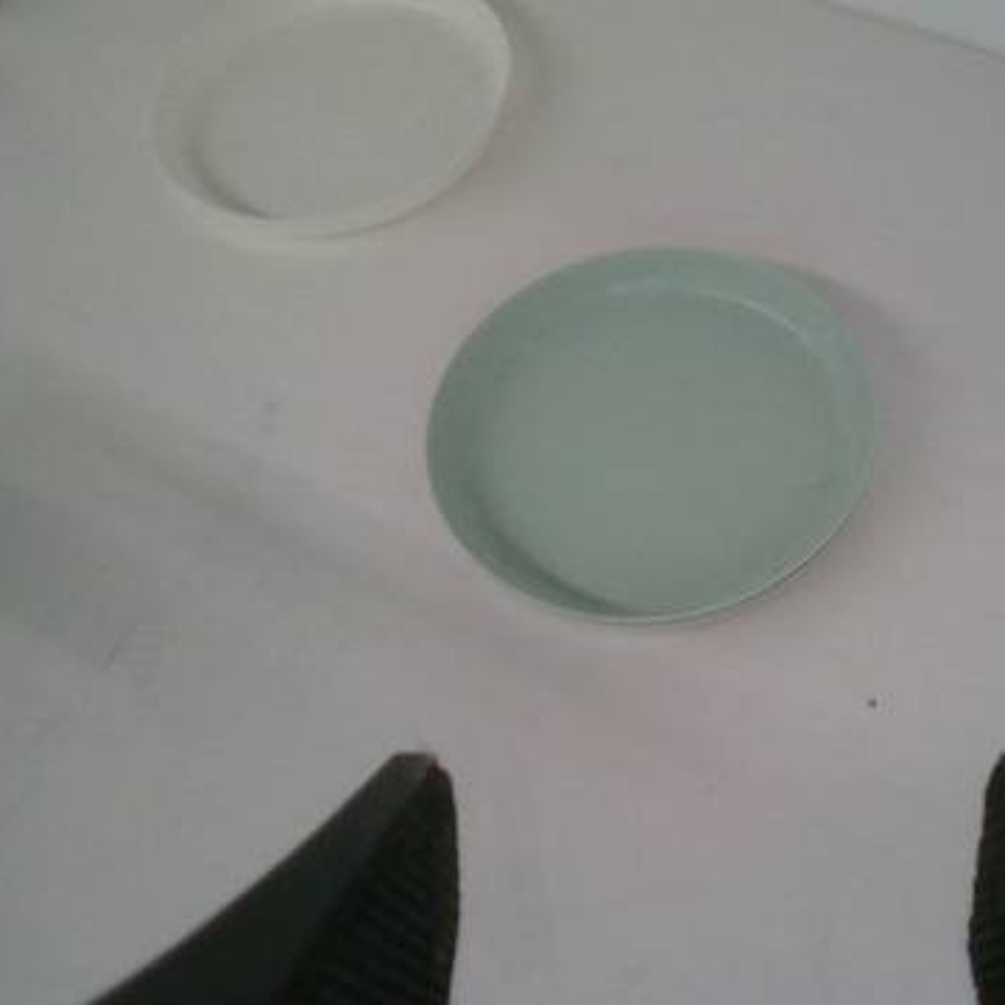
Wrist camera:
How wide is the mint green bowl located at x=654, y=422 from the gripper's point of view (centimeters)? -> 18.5cm
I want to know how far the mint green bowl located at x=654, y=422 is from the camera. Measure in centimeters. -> 53.4cm
